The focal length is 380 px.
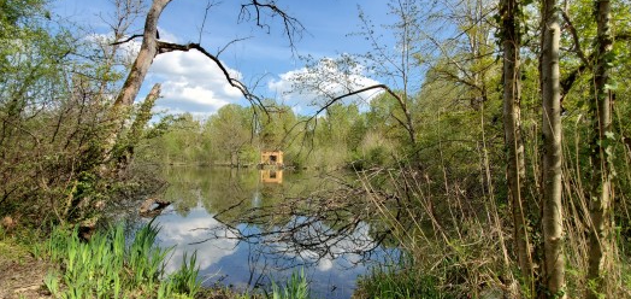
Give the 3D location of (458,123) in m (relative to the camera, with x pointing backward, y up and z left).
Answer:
(-9.48, 0.63, -3.50)

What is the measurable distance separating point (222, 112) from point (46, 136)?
5291 cm

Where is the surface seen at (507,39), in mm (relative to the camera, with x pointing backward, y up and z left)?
(-2281, 645, -1124)

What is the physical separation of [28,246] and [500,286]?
215 inches

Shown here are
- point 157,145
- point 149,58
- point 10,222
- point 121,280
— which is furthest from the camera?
point 157,145

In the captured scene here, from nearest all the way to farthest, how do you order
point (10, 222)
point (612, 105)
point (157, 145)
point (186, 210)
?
point (612, 105) → point (10, 222) → point (157, 145) → point (186, 210)

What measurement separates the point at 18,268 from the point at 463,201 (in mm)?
5616

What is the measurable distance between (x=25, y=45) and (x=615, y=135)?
7222mm

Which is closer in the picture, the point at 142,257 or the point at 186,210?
the point at 142,257

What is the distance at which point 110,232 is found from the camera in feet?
15.8

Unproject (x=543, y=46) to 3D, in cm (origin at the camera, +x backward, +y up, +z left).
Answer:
(-211, 56, -123)

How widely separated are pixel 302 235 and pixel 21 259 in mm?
3822

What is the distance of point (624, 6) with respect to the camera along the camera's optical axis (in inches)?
196

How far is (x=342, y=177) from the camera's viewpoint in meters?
6.14

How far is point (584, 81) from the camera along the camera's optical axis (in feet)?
12.2

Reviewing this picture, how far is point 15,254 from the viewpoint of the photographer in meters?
4.46

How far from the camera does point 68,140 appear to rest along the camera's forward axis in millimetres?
5295

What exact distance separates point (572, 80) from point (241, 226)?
295 inches

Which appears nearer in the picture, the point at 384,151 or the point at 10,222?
the point at 10,222

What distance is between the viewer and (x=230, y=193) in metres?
15.3

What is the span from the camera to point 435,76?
1015 centimetres

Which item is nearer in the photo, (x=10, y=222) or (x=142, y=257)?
(x=142, y=257)

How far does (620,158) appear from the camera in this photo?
4.16 m
